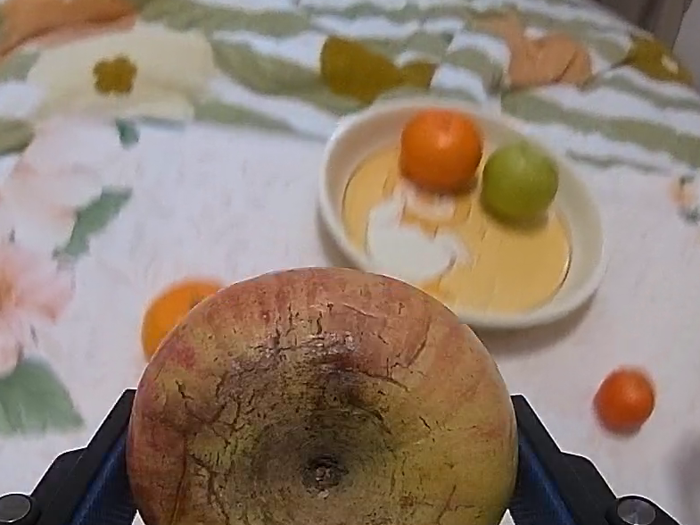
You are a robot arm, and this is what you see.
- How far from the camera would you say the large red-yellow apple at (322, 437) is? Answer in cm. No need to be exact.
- 8cm
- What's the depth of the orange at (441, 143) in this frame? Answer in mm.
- 355mm
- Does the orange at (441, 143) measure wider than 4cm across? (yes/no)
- Yes
